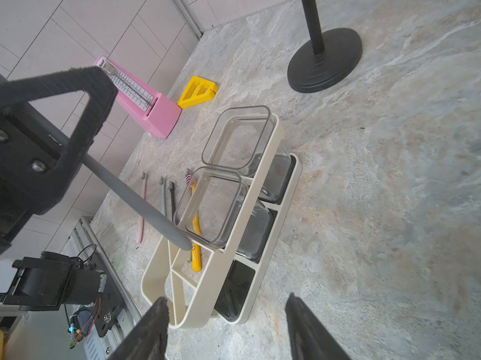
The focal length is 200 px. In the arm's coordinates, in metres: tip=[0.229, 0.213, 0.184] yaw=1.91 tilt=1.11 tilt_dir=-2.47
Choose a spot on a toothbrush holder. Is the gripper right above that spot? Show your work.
Toothbrush holder: pixel (198, 295)
Spot straight below the gripper: (315, 317)
Gap right in the image ≈ -0.076 m
Gap up in the image ≈ 0.014 m
Image right, in the arm's axes = (cos(yaw), sin(yaw)) = (cos(1.91), sin(1.91)) = (-0.333, 0.943)
Image up, in the arm's axes = (-sin(yaw), cos(yaw)) = (-0.943, -0.333)
Move = gap right × image right + gap up × image up = -0.076 × (-0.333, 0.943) + 0.014 × (-0.943, -0.333) = (0.012, -0.076) m
Goal = tip + move = (0.229, 0.213) + (0.012, -0.076) = (0.241, 0.137) m
Distance to move = √(0.012² + (-0.076)²) = 0.077 m
Lined up (within 0.02 m)? 0.077 ≥ 0.02, so no
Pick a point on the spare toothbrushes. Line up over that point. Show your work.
Spare toothbrushes: pixel (163, 189)
Spot straight below the gripper: (315, 317)
Gap right in the image ≈ -0.287 m
Gap up in the image ≈ 0.240 m
Image right, in the arm's axes = (cos(yaw), sin(yaw)) = (cos(1.91), sin(1.91)) = (-0.333, 0.943)
Image up, in the arm's axes = (-sin(yaw), cos(yaw)) = (-0.943, -0.333)
Move = gap right × image right + gap up × image up = -0.287 × (-0.333, 0.943) + 0.240 × (-0.943, -0.333) = (-0.131, -0.351) m
Goal = tip + move = (0.229, 0.213) + (-0.131, -0.351) = (0.098, -0.138) m
Distance to move = √((-0.131)² + (-0.351)²) = 0.375 m
Lined up already (within 0.02 m)? 0.375 ≥ 0.02, so no
